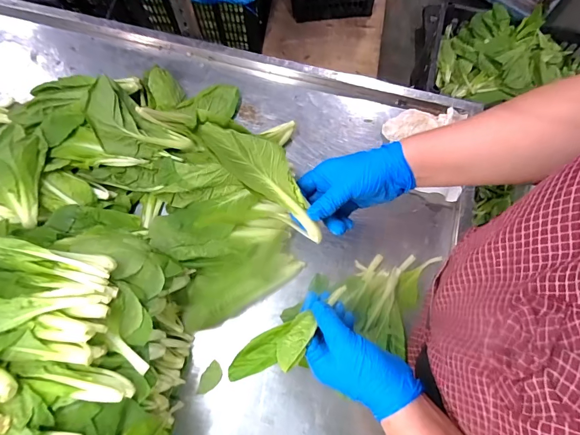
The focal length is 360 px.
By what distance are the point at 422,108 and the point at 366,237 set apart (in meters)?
0.250

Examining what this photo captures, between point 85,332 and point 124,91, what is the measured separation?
358mm

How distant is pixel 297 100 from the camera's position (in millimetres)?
616

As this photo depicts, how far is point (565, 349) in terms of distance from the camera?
0.675ft

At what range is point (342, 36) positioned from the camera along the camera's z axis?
1.394 meters

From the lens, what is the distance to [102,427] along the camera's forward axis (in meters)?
0.356

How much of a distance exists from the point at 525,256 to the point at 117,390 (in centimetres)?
37.8

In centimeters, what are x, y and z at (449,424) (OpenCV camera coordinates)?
(14.6, 19.0, 32.7)

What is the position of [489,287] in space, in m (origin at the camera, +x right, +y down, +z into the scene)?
(0.165, 0.058, 0.295)

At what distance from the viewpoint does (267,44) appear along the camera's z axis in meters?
1.379

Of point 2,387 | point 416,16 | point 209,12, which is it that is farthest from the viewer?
point 416,16

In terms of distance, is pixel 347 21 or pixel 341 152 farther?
pixel 347 21

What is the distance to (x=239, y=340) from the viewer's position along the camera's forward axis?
0.525m

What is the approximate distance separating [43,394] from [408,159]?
43.5 centimetres

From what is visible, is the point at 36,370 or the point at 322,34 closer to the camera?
the point at 36,370

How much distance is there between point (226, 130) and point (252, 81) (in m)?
0.280

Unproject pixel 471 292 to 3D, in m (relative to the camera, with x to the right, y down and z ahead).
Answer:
(0.162, 0.066, 0.318)

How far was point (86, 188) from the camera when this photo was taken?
51.7 cm

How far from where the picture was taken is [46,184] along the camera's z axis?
51.1 cm

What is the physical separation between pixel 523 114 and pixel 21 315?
0.535 m

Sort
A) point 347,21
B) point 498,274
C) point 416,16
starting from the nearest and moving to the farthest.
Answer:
point 498,274
point 347,21
point 416,16

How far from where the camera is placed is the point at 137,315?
40.9cm

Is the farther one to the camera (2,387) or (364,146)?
(364,146)
